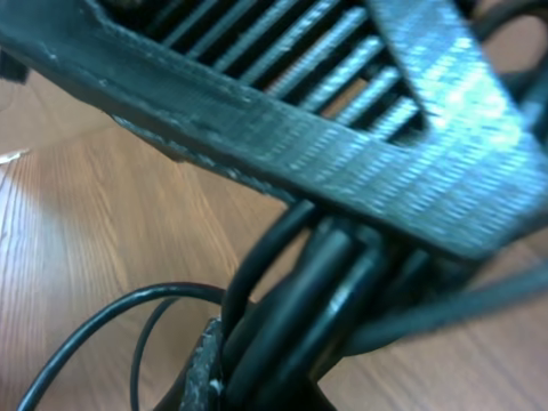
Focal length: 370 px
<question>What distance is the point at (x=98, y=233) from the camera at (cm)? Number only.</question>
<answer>61.2</answer>
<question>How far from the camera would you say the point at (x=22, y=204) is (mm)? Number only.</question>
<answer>673</answer>
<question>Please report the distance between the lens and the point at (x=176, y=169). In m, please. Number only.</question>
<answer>0.708</answer>
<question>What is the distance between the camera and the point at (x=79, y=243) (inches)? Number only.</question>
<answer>23.6</answer>
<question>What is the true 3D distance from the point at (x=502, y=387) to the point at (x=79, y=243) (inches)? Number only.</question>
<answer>24.4</answer>
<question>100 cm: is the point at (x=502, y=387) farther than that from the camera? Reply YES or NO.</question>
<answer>NO</answer>
